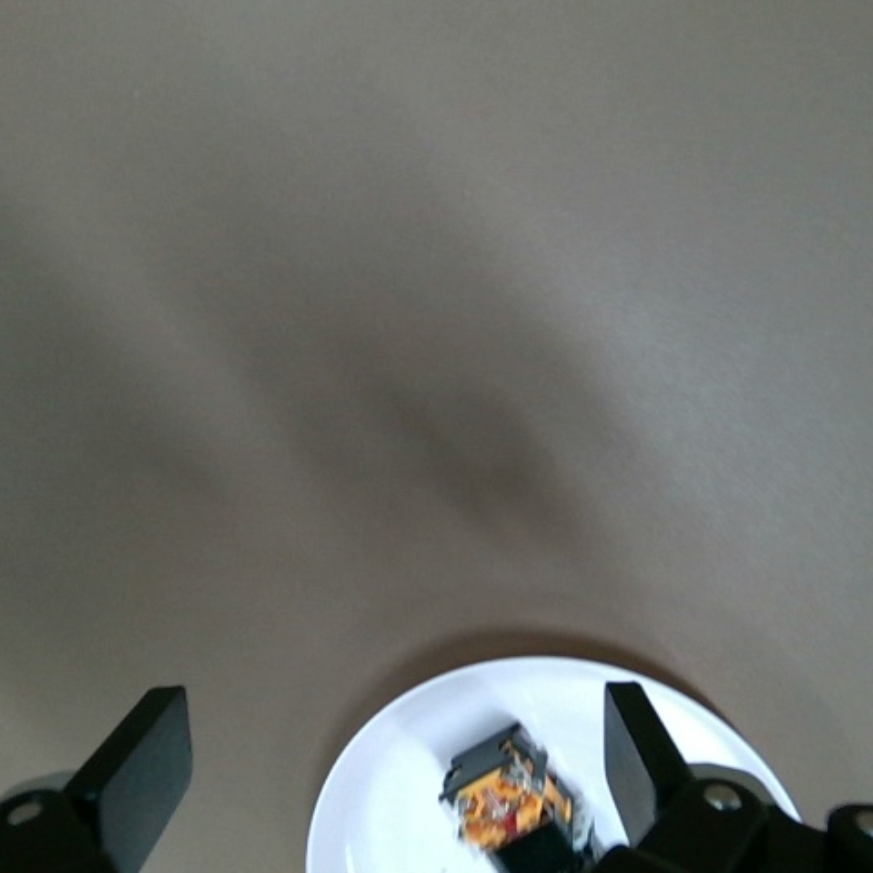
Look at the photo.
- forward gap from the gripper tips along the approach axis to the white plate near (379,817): 10 cm
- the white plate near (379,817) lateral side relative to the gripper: Left
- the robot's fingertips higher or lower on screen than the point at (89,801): Higher
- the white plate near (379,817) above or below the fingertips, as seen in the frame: Below
